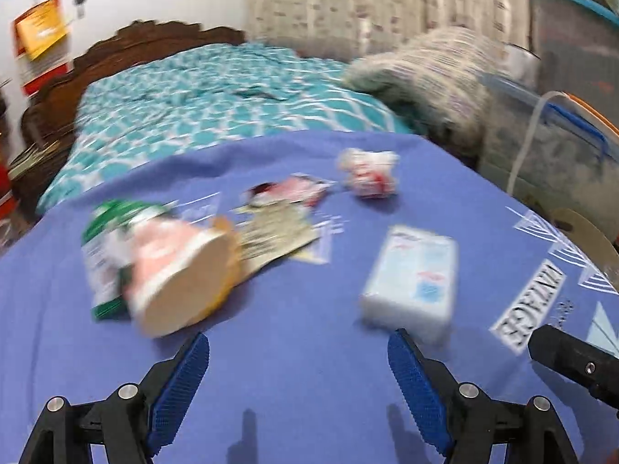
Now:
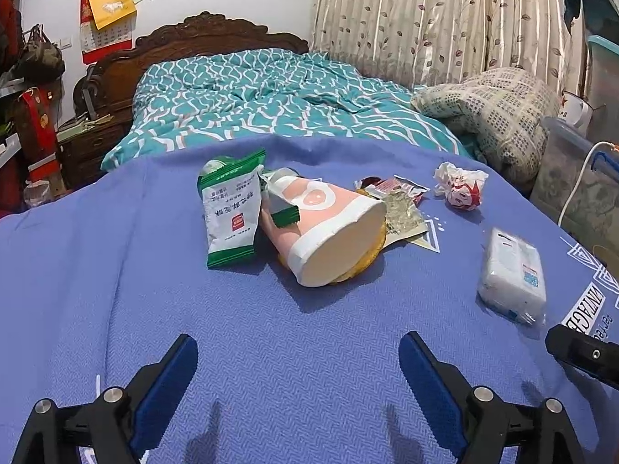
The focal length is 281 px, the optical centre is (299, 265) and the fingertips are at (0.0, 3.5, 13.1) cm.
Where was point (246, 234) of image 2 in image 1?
[113, 288]
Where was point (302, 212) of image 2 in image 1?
[145, 262]
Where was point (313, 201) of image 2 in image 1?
[158, 247]
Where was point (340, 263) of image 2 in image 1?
[186, 308]
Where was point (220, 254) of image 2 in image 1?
[101, 307]
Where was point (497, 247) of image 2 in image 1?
[388, 254]
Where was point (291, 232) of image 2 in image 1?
[130, 288]
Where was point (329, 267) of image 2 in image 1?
[174, 315]
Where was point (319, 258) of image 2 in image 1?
[157, 311]
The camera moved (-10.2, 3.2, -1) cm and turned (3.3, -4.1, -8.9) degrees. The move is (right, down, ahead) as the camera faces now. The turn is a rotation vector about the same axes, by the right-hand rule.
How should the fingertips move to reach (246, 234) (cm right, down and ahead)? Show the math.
Same point in image 1: (113, 288)
Lens distortion: too large to triangulate
Depth: about 21.0 cm
Right of the camera = (x - centre x) * depth / focal length = (246 - 299) * 21.0 / 281 = -4.0 cm
Down from the camera = (y - centre y) * depth / focal length = (234 - 265) * 21.0 / 281 = -2.3 cm
Offset = (right, down, depth) - fingertips = (-4.0, -2.3, 21.0) - (0.0, 3.5, 13.1) = (-4.0, -5.8, 7.9) cm
Between the fingers? no
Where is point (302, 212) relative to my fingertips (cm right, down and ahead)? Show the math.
Same point in image 1: (145, 262)
Lens distortion: too large to triangulate
Depth: about 19.7 cm
Right of the camera = (x - centre x) * depth / focal length = (302 - 299) * 19.7 / 281 = 0.2 cm
Down from the camera = (y - centre y) * depth / focal length = (212 - 265) * 19.7 / 281 = -3.7 cm
Offset = (right, down, depth) - fingertips = (0.2, -3.7, 19.7) - (0.0, 3.5, 13.1) = (0.2, -7.2, 6.6) cm
Between the fingers? no
